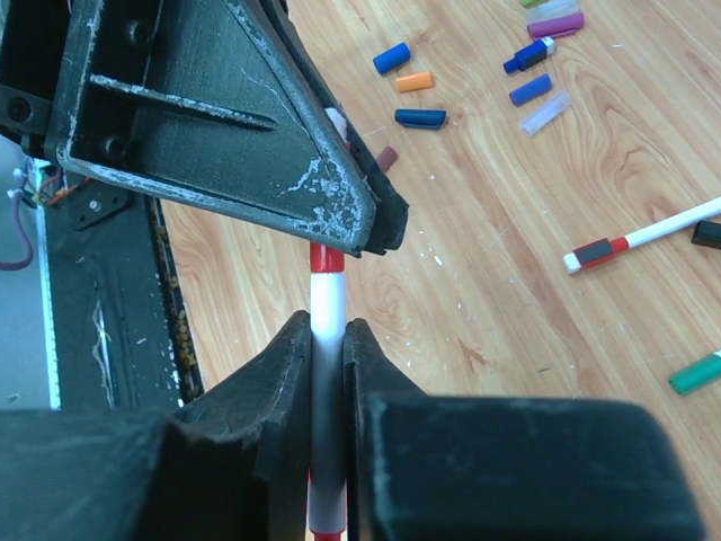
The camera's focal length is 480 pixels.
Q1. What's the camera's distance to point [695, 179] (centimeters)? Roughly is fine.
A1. 33 centimetres

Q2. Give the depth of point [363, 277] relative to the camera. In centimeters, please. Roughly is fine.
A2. 38 centimetres

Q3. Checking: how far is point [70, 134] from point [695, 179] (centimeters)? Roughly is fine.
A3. 37 centimetres

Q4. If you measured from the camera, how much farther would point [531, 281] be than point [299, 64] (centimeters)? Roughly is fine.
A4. 21 centimetres

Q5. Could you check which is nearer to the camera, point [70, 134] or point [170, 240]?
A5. point [70, 134]

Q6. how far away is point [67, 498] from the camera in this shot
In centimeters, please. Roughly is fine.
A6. 3 centimetres

